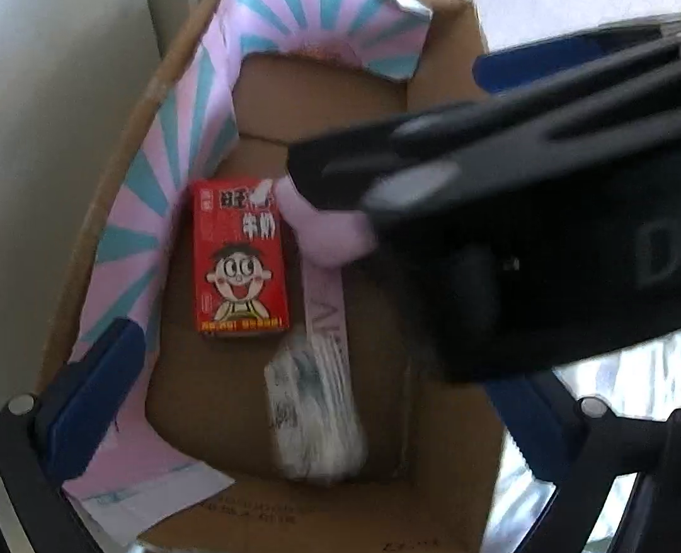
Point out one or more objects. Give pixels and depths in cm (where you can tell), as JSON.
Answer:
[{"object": "light floral cloth", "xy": [649, 394]}, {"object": "open cardboard box", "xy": [322, 545]}, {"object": "red milk carton", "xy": [240, 261], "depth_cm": 21.6}, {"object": "white tissue pack", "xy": [315, 419], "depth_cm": 20.8}]

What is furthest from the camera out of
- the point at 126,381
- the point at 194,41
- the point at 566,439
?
the point at 194,41

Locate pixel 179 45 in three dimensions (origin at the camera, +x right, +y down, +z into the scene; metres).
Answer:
(-0.084, -0.121, 0.167)

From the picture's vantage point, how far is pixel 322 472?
0.667ft

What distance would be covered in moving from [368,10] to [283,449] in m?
0.297

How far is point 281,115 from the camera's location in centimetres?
27.7

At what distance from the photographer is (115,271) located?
0.157 m

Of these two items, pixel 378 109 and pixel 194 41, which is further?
pixel 378 109

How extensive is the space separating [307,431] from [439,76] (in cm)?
24.7

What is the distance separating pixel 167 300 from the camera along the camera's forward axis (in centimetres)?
22.7

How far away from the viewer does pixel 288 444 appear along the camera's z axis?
20.9 cm

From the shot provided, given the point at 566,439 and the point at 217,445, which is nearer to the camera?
the point at 566,439

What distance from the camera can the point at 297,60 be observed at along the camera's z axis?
0.949 ft

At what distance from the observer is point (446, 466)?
183mm

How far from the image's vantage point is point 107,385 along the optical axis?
0.082 meters

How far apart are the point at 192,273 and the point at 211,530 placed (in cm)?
15.2

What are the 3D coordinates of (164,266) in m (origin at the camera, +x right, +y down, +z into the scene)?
(-0.104, -0.004, 0.215)

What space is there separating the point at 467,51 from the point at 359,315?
18.4 centimetres
